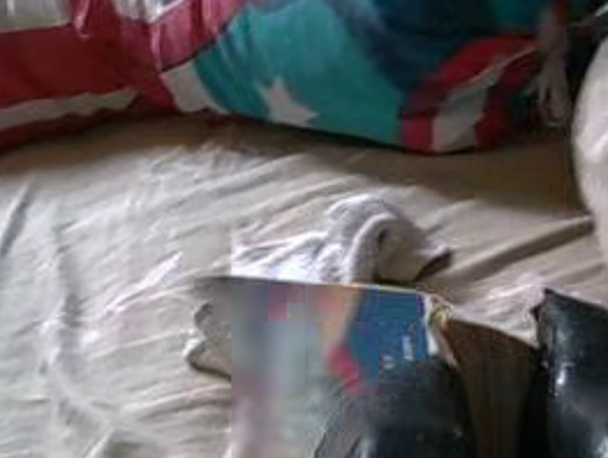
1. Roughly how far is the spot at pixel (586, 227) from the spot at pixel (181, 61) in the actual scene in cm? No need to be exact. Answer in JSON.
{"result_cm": 44}
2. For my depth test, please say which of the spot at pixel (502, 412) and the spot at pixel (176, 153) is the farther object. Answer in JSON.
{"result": "spot at pixel (176, 153)"}
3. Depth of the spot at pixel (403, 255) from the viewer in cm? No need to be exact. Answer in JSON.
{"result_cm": 65}
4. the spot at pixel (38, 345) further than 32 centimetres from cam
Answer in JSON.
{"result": true}
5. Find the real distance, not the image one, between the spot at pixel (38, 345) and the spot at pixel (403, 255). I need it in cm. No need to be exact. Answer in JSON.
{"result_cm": 29}
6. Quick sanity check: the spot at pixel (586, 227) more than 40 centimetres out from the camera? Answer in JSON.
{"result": true}
